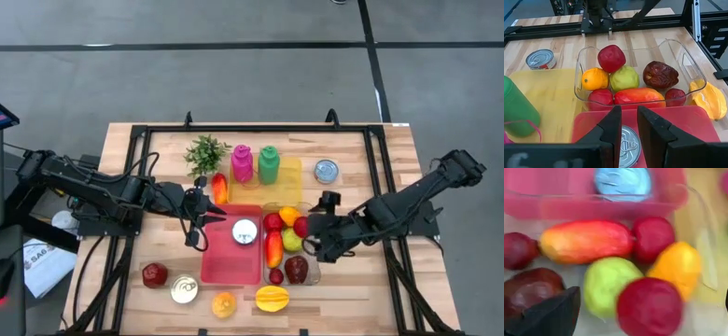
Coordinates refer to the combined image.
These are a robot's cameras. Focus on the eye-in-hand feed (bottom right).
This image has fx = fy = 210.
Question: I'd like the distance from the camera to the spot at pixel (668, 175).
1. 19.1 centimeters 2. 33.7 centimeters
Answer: 2. 33.7 centimeters

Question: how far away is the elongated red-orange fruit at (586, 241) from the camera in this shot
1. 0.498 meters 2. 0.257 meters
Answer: 2. 0.257 meters

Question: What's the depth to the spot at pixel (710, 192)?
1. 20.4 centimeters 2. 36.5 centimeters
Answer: 2. 36.5 centimeters

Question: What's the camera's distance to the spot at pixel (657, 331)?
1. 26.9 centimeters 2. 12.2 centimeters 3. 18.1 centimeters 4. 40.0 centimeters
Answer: 3. 18.1 centimeters

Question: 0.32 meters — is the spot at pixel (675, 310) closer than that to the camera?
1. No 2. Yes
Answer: 2. Yes

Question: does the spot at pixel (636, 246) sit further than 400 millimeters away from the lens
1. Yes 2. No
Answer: 2. No

